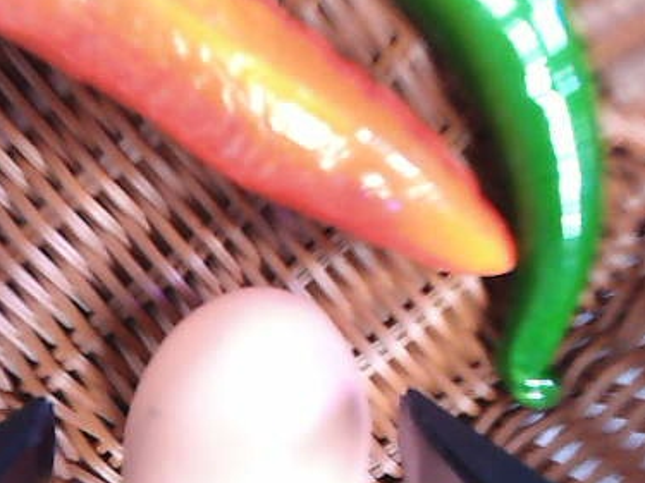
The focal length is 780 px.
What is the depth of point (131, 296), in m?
0.169
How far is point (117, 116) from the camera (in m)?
0.164
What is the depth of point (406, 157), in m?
0.145
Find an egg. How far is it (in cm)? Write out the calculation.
Location: (248, 415)
Edge pixels: (124, 454), (368, 454)
Span in the image = 368 - 124 = 244 px
Real span ≈ 4.5 cm
Depth = focal length × real span / span in the image = 780 × 4.5 / 244 = 14.4 cm
